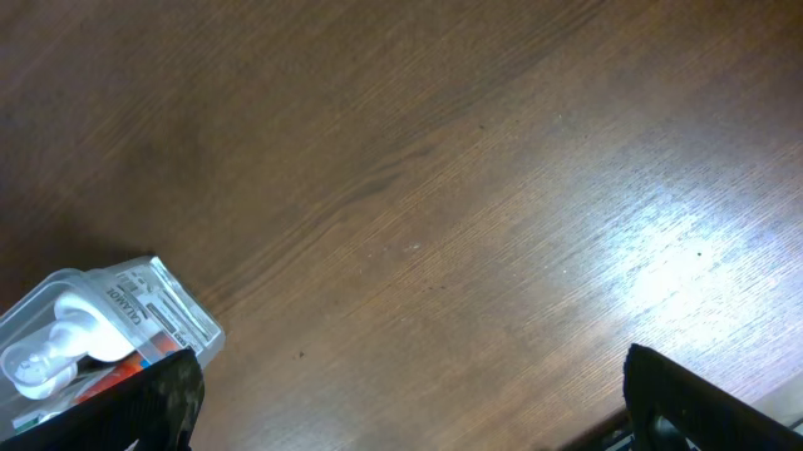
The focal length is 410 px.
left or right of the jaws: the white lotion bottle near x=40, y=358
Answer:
left
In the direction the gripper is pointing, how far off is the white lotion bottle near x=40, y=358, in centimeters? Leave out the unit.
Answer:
13
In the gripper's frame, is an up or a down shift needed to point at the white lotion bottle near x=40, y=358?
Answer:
down
